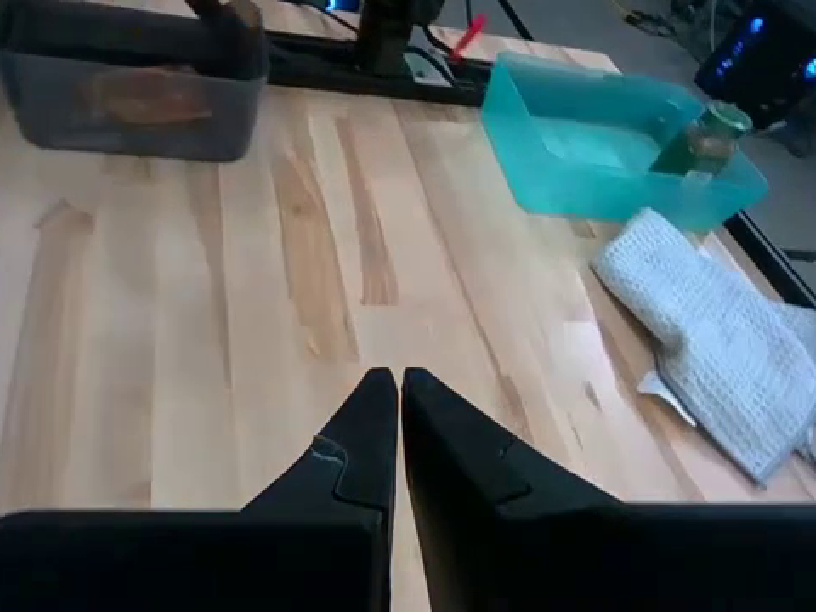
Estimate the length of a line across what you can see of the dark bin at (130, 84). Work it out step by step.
True size ≈ 18.4 cm
Edges: (1, 76), (262, 85)
Apparent size = sqrt((262 - 1)^2 + (85 - 76)^2) = 261 px
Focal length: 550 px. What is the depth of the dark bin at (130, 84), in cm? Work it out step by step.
Distance from the camera = focal length * true size / apparent size = 550 * 18.4 / 261 = 38.8 cm
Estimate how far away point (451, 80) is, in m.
0.62
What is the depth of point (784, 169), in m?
2.80
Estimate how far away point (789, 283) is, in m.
0.54
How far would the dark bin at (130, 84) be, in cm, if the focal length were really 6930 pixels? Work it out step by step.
Distance from the camera = focal length * true size / apparent size = 6930 * 18.4 / 261 = 488.6 cm
